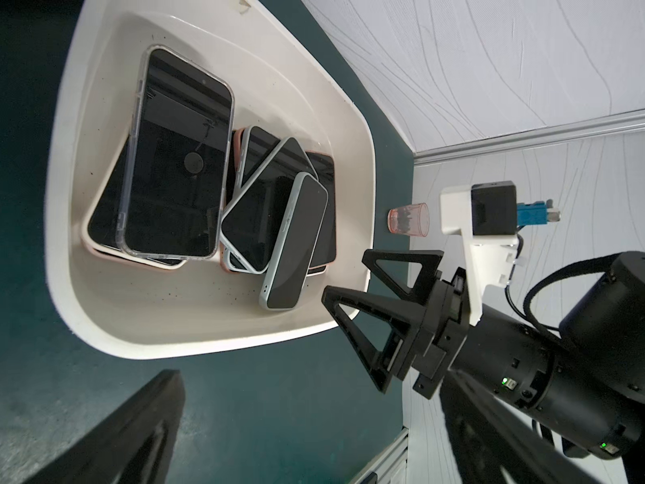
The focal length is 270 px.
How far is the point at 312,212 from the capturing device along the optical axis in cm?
34.6

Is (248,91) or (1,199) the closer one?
(1,199)

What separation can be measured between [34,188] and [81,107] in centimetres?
8.3

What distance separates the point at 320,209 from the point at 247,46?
187mm

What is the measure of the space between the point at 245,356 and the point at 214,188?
0.626ft

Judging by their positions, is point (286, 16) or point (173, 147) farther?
point (286, 16)

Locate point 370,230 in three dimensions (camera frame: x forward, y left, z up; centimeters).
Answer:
(41.1, -7.1, 1.7)

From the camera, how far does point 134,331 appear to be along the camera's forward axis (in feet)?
0.57

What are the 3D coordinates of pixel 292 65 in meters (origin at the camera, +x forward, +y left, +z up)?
(0.294, 0.034, 0.184)

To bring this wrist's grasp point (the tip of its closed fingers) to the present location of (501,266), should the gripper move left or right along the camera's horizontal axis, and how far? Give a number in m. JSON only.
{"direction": "right", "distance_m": 0.116}

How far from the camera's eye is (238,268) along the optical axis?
272 millimetres

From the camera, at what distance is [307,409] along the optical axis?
414 mm

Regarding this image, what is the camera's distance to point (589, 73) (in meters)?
0.49

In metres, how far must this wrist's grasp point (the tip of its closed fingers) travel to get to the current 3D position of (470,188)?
0.15

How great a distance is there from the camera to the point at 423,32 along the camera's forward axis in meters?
0.45

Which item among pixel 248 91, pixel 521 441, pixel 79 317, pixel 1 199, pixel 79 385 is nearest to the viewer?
pixel 521 441

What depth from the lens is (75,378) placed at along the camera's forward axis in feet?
0.65

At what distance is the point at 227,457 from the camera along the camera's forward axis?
0.996 ft

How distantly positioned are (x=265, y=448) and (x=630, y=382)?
35.4cm

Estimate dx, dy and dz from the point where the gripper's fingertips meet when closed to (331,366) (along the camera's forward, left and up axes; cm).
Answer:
(36.8, -1.7, -14.8)

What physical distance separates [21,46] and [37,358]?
0.20 meters

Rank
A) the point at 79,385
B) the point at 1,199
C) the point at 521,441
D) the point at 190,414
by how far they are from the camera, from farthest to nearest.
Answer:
the point at 190,414
the point at 79,385
the point at 1,199
the point at 521,441

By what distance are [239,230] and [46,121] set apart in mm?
157

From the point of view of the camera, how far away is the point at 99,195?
0.18m

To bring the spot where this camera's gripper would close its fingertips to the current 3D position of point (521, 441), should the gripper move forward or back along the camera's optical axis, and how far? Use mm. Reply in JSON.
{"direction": "back", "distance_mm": 30}

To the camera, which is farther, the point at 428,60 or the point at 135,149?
the point at 428,60

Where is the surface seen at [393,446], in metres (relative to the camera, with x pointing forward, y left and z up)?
(0.673, -0.169, -0.459)
